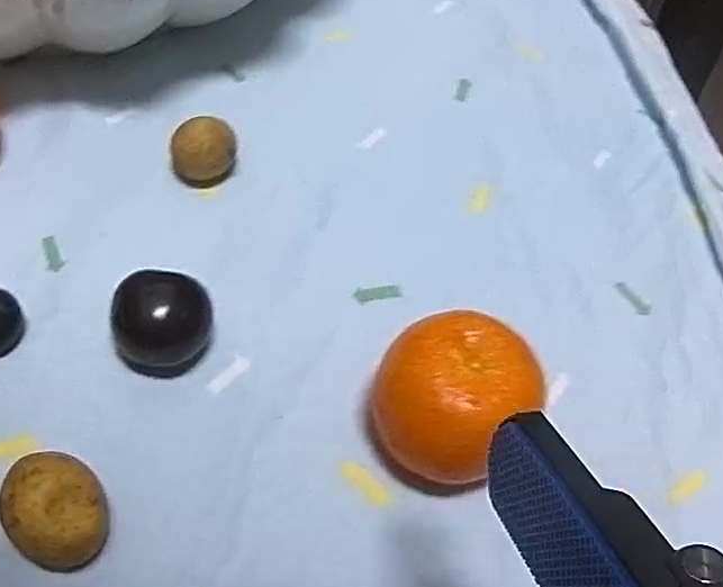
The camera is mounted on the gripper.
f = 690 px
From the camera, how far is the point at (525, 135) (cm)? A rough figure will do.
27 centimetres
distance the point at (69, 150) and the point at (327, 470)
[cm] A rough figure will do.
14 centimetres
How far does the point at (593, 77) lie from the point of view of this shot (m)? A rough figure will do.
0.31 metres
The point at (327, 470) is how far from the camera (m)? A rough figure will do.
0.17 metres
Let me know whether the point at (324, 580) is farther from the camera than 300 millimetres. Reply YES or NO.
NO
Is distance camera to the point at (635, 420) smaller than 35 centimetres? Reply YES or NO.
YES
